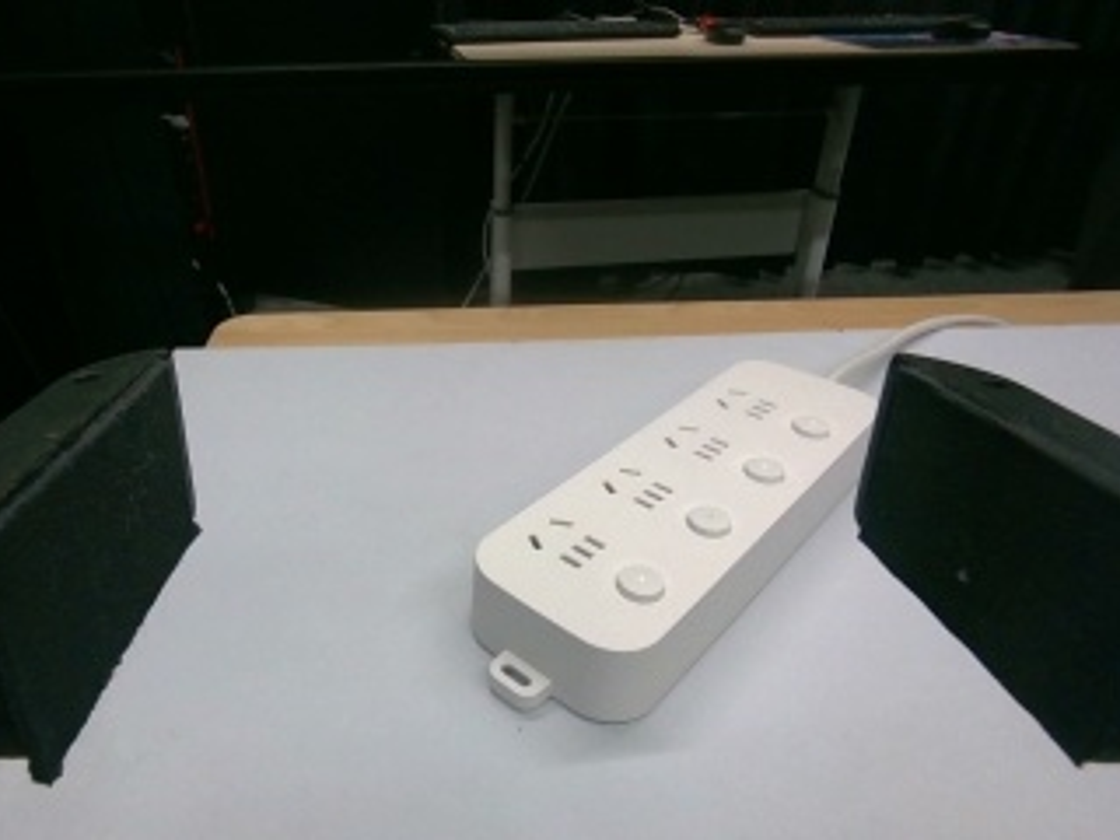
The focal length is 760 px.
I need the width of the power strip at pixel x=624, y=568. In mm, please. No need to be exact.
Somewhere near 74 millimeters.
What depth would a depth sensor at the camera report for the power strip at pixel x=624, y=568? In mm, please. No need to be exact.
Its depth is about 244 millimeters.
